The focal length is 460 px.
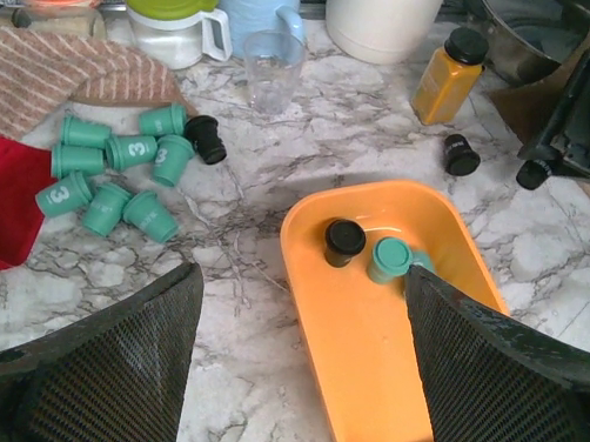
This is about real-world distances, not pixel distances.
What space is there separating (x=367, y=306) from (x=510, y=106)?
12.96 inches

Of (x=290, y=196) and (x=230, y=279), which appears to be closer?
(x=230, y=279)

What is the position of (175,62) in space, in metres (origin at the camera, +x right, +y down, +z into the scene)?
(-0.134, -0.177, 0.518)

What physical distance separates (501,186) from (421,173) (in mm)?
95

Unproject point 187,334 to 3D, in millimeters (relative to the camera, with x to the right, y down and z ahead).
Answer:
(-31, 33, 135)

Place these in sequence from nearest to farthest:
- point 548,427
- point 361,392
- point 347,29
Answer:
point 548,427 < point 361,392 < point 347,29

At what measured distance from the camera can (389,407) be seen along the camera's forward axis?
374 millimetres

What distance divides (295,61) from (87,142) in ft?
0.736

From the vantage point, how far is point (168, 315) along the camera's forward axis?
4.61 inches

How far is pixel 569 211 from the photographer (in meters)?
0.507

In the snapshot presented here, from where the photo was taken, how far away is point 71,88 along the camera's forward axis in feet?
1.448

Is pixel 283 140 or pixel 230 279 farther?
pixel 283 140

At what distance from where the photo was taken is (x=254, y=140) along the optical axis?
1.616ft

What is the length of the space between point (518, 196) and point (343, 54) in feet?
0.896

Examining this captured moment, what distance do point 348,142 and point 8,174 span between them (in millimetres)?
337

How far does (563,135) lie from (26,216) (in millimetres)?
474

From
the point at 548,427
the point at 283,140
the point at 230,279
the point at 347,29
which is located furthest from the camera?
the point at 347,29

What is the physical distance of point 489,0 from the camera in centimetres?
62.2

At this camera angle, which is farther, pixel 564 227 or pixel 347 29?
pixel 347 29

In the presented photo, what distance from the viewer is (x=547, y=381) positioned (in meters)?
0.061

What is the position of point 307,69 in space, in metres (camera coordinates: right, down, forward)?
(0.015, -0.184, 0.557)

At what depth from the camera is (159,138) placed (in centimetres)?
46.2

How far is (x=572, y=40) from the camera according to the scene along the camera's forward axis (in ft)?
1.896
